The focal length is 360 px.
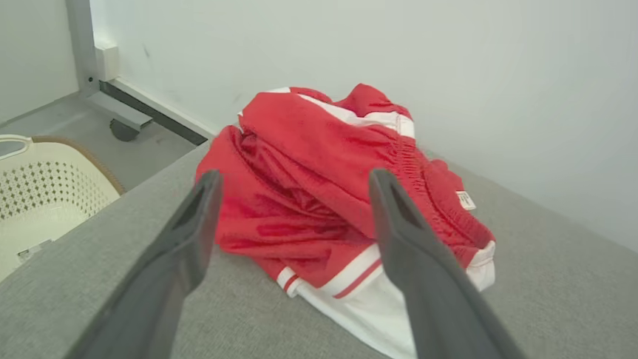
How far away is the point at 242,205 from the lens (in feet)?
0.87

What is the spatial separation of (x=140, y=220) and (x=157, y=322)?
25.6 centimetres

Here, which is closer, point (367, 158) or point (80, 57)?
point (367, 158)

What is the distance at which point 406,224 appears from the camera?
0.290ft

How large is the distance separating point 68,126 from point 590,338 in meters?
1.05

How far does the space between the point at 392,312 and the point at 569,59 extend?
1.537ft

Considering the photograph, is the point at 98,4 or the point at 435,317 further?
the point at 98,4

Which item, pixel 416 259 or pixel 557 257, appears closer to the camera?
pixel 416 259

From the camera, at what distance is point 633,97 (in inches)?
19.46

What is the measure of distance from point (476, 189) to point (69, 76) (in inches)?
35.92

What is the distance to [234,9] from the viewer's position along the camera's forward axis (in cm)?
66.3

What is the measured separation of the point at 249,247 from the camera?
257 millimetres

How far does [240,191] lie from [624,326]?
35.2cm

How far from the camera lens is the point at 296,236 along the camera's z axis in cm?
25.1

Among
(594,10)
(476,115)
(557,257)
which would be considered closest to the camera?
(557,257)

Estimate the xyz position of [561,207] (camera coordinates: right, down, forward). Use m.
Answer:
(0.390, 0.045, 0.596)

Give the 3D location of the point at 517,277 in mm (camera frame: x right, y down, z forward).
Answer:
(179, 88, 334)

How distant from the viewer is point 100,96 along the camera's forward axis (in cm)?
88.0

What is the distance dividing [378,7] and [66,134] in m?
0.79

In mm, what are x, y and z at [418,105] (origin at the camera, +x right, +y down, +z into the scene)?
(168, -125, 611)

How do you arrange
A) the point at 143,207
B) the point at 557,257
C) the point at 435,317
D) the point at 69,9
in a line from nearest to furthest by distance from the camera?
the point at 435,317, the point at 143,207, the point at 557,257, the point at 69,9

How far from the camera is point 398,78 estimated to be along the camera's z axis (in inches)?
23.81

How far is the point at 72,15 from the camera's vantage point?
72.5 centimetres
